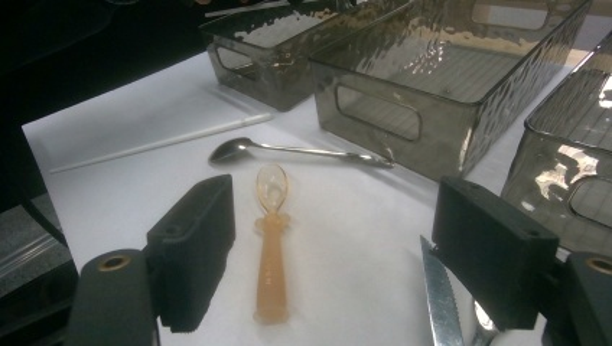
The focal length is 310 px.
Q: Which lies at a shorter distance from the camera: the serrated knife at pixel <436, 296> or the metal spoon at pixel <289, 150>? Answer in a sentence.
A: The serrated knife is closest.
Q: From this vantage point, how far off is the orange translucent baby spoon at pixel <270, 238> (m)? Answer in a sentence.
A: I'd estimate 0.226 metres.
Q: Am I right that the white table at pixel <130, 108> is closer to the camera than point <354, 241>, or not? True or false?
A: false
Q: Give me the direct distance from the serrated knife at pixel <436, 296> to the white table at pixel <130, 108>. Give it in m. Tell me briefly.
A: ~0.431 metres
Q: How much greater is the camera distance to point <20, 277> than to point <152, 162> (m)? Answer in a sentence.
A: Point <20, 277> is farther by 0.756 metres.
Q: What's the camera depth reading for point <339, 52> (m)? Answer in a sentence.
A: I'd estimate 0.306 metres.
